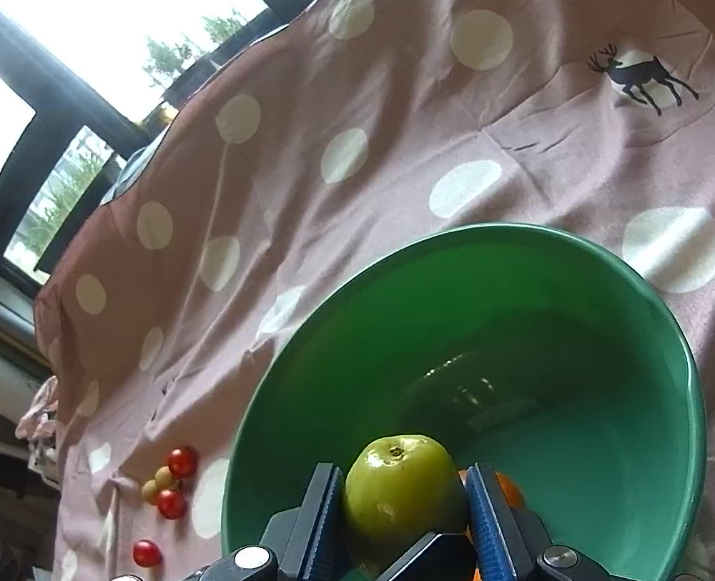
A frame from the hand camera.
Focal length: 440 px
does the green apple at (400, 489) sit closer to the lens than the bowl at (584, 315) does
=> yes
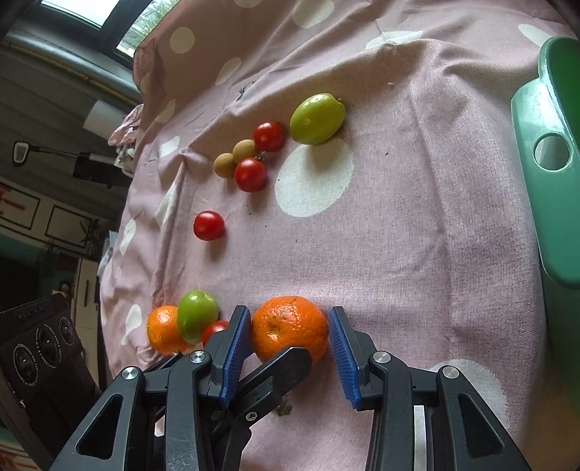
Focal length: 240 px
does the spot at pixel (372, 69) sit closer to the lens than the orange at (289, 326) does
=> no
